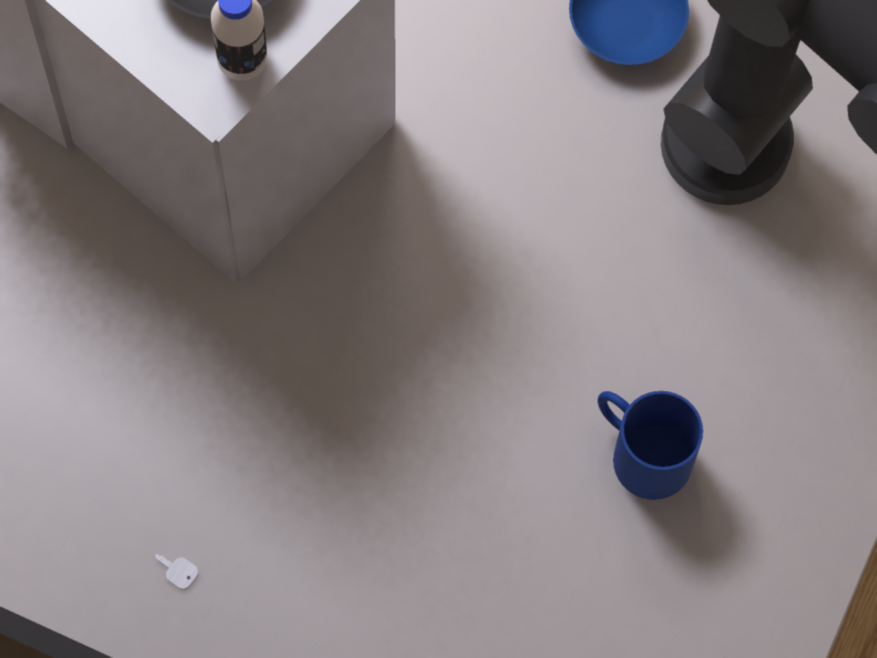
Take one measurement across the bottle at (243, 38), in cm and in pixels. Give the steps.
True size: about 4.5 cm
Edge pixels: (215, 42), (265, 36)
Size in pixels = sqrt((265 - 215)^2 + (42 - 36)^2) = 50 px
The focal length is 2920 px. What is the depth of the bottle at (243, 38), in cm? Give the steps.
Depth = focal length * true size / size in pixels = 2920 * 4.5 / 50 = 262.8 cm
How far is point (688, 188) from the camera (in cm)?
306.8
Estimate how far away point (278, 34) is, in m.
2.72
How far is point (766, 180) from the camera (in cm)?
305.0
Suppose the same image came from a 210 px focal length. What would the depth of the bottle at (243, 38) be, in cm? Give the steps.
Depth = focal length * true size / size in pixels = 210 * 4.5 / 50 = 18.9 cm
